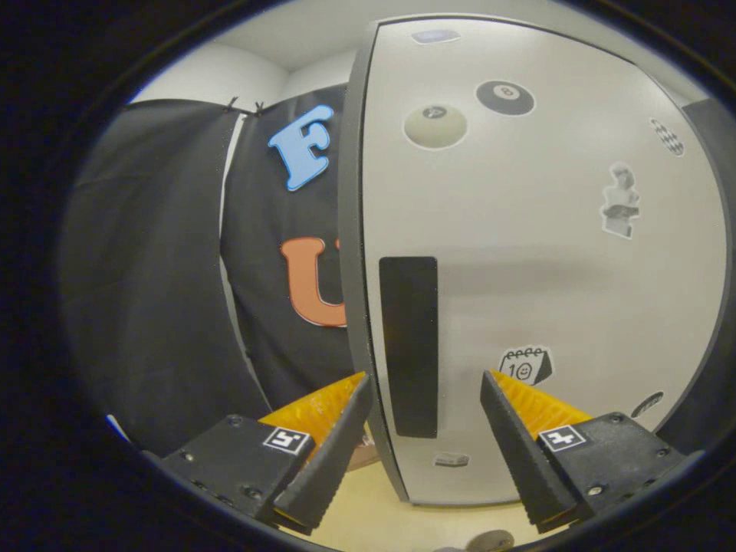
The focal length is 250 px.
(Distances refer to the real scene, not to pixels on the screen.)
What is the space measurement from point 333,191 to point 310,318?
17.70 inches

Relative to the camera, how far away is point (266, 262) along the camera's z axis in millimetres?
777

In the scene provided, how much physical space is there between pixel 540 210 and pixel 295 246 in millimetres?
708

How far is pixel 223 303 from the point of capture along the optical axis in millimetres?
797

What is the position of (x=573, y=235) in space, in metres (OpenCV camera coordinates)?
(0.136, -0.033, 0.122)

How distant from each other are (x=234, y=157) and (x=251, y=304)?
2.337ft

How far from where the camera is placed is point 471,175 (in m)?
0.144

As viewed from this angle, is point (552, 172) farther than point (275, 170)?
No

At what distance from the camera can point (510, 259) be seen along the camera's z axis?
0.142 meters

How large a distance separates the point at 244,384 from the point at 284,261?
598 mm

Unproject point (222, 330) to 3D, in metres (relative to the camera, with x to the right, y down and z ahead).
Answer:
(-0.558, 0.224, 0.783)

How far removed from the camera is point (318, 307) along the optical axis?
731mm

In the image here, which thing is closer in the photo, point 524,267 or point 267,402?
point 524,267

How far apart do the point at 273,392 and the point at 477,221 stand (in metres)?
1.016

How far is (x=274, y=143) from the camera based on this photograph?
78.9 cm

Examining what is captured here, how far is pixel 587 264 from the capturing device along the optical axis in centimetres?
12.0

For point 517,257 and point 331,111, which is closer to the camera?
point 517,257

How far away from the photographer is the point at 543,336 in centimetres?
13.8

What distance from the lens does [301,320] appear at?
2.466 feet

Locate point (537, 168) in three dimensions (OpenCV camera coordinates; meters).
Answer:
(0.112, -0.089, 0.125)

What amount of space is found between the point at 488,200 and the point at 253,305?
836 mm
